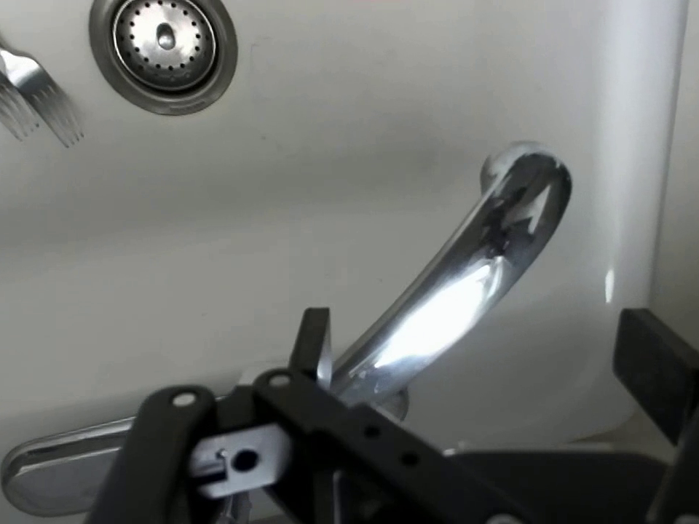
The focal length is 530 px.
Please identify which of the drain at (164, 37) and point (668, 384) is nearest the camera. point (668, 384)
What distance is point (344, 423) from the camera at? 9.3 cm
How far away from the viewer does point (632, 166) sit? 36.1 cm
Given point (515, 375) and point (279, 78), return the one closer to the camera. point (515, 375)
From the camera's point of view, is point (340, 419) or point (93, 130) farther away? point (93, 130)
